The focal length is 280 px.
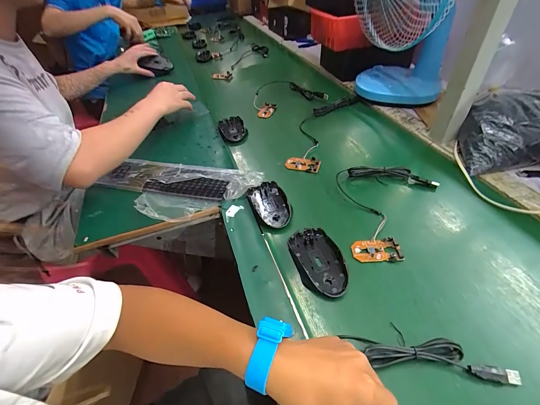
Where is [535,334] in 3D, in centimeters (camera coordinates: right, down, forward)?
(30.2, 15.0, 31.5)

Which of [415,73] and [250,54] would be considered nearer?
[415,73]

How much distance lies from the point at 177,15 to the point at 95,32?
54.2 cm

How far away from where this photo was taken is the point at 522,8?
2.071ft

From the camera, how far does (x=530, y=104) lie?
1.672ft

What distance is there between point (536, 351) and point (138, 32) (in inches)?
54.34

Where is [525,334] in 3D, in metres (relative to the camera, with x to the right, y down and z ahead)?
(0.293, 0.151, 0.317)

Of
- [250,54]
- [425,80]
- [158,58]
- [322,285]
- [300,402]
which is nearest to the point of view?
[300,402]

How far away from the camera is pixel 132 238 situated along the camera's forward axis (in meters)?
0.480

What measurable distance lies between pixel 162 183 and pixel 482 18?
0.610m

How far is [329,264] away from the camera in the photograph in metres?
0.392

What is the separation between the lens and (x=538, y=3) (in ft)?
2.073

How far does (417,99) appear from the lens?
2.330 ft

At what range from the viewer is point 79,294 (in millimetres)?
292

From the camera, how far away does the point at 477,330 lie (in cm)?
33.1

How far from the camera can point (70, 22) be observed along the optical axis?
108.7 cm

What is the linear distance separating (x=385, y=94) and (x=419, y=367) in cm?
66.5

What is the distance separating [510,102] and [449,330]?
1.520 ft

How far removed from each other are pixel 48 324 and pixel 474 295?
0.483 m

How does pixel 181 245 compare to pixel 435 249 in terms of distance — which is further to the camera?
pixel 181 245

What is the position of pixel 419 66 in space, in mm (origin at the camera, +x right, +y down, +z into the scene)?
(390, -354, 721)

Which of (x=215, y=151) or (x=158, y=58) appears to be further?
(x=158, y=58)

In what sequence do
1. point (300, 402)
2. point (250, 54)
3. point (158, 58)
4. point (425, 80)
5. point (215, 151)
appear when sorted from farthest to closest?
point (250, 54) → point (158, 58) → point (425, 80) → point (215, 151) → point (300, 402)
